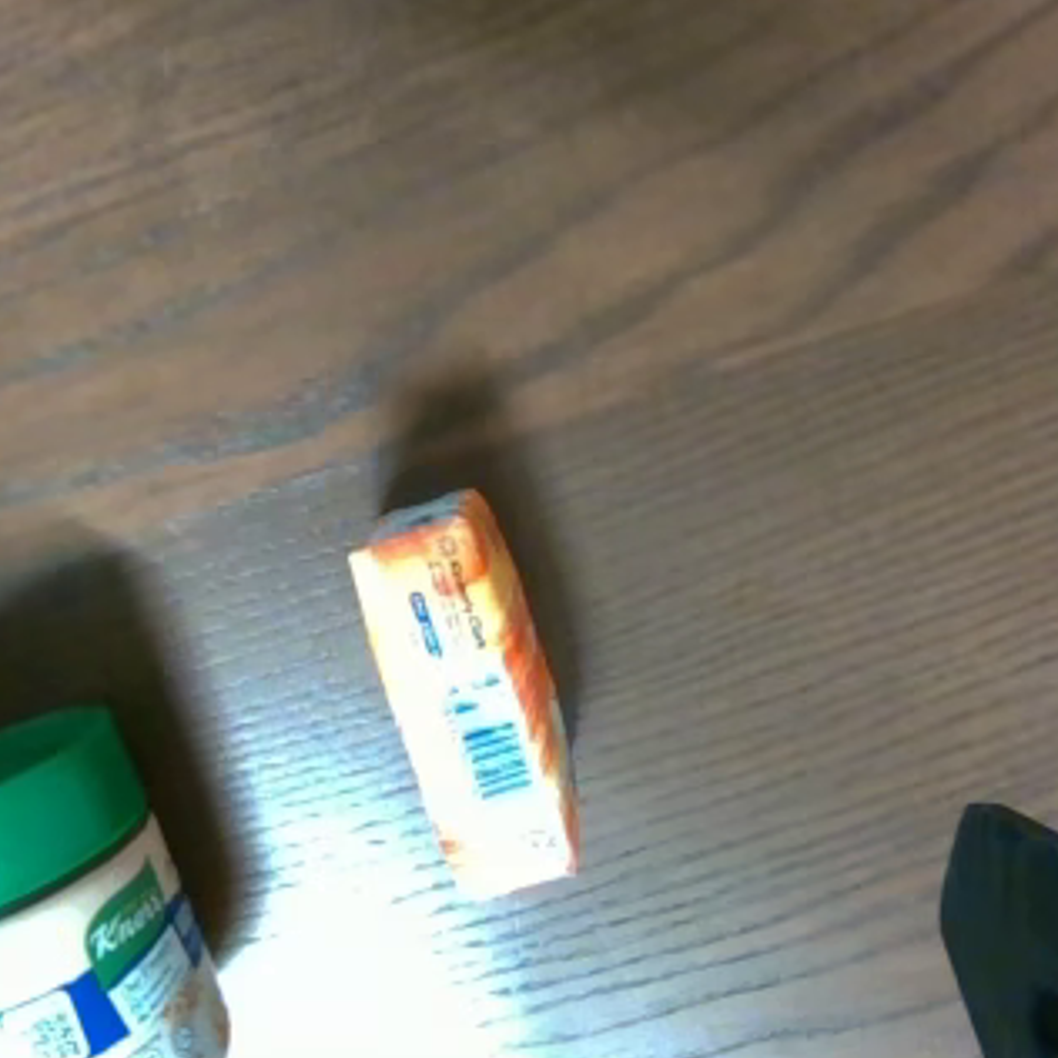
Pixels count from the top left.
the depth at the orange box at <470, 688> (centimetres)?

20.6cm

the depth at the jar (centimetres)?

20.8cm

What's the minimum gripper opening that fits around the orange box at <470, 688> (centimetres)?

3.1cm

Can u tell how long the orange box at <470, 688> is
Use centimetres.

7.6cm

